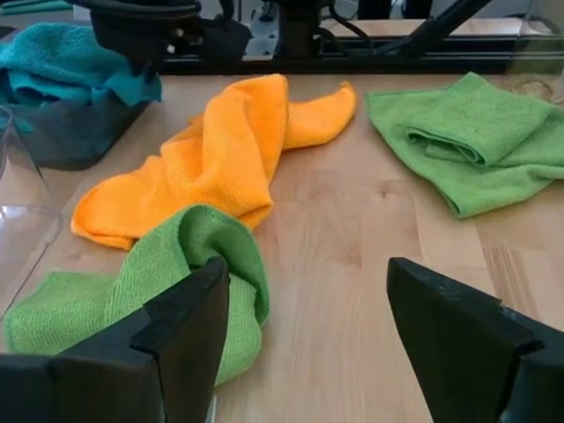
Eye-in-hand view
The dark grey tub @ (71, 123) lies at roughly 35.9 cm from the camera.
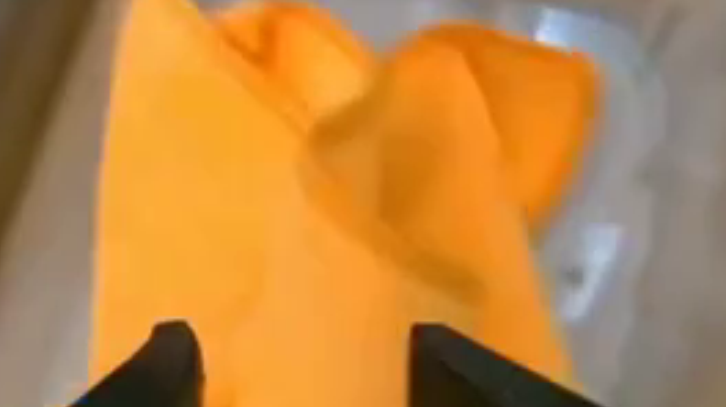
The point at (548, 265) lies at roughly 22.4 cm from the camera.
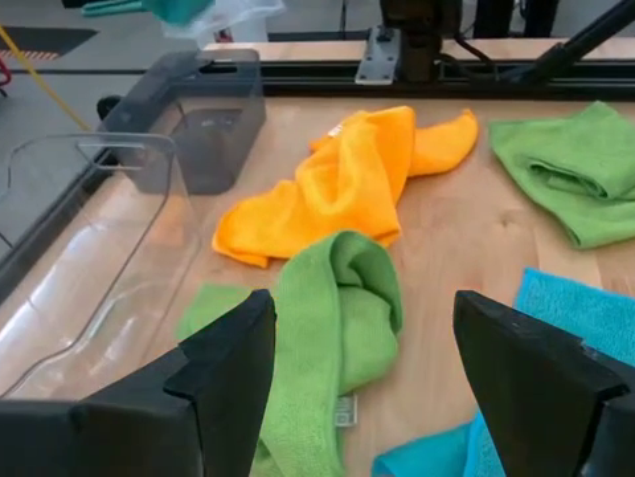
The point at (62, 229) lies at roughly 47.8 cm from the camera.
